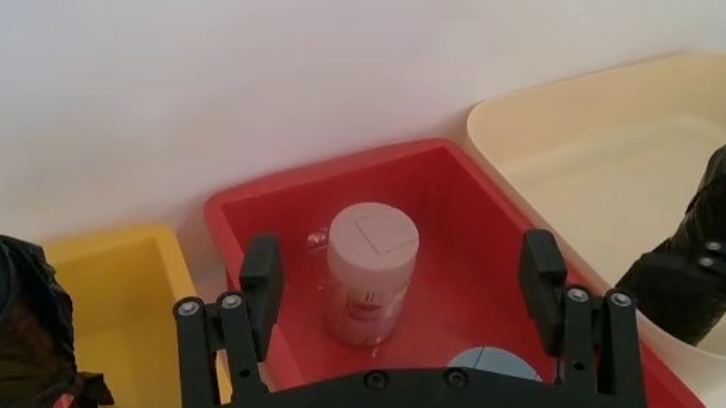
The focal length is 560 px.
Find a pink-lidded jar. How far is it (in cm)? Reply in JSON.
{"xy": [372, 272], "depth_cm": 29.5}
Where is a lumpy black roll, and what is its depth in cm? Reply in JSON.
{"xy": [12, 386], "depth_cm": 18.2}
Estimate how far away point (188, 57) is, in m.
0.281
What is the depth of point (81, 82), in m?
0.261
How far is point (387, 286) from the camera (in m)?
0.306
